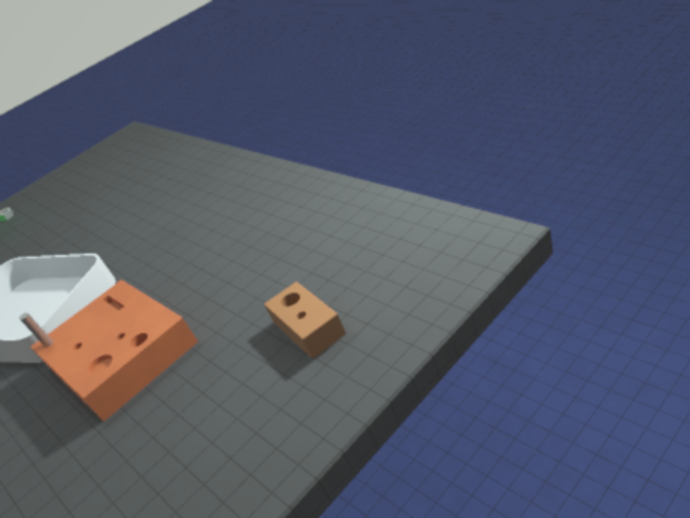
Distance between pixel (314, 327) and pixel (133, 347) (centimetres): 14.5 cm
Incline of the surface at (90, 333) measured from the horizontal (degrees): 0 deg
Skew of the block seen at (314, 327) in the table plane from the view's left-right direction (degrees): 55 deg
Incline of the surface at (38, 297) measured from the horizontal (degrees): 0 deg
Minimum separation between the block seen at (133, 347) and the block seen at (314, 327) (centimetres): 6.5 cm
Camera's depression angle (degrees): 35 deg
